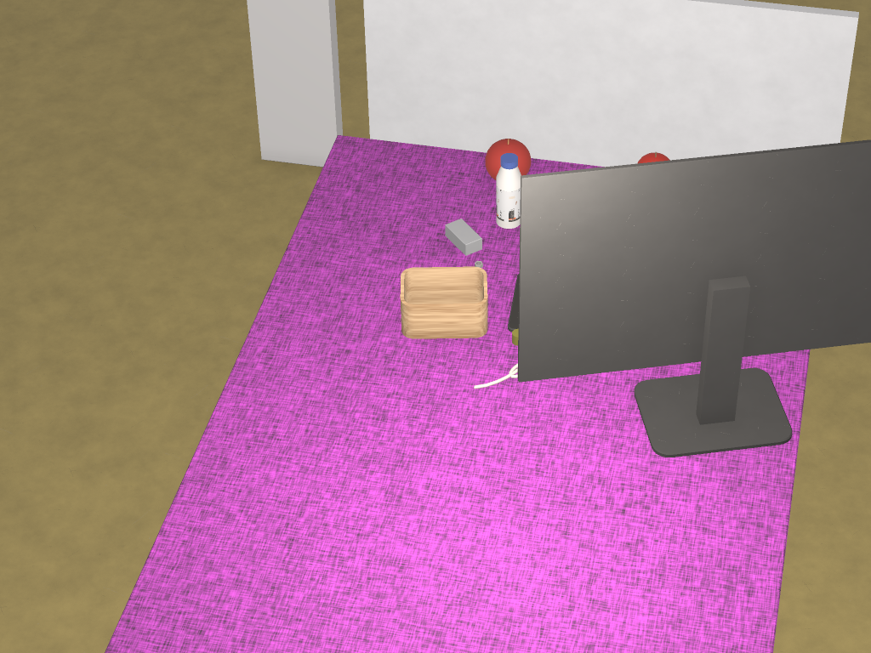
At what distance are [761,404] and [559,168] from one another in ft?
2.284

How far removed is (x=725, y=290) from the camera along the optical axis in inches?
111.29

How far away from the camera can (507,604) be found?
2.747 metres

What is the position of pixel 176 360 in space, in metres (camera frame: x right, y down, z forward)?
(-0.549, 0.073, 4.128)

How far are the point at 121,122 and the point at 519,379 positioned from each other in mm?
2158

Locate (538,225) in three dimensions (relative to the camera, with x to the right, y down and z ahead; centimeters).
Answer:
(14.5, -14.1, 273.1)

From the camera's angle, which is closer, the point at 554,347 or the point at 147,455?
the point at 554,347

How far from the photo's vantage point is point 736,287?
2828 mm

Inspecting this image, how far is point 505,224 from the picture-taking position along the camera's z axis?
3388 millimetres

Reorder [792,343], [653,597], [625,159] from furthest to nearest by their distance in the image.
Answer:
[625,159]
[792,343]
[653,597]

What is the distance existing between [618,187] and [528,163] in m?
0.763

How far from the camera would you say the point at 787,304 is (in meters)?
2.900

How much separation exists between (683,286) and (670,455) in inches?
10.89

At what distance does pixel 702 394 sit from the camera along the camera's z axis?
296.4 cm

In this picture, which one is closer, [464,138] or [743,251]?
[743,251]

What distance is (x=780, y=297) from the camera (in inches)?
113.68

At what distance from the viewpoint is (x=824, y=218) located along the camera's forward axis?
2.800m
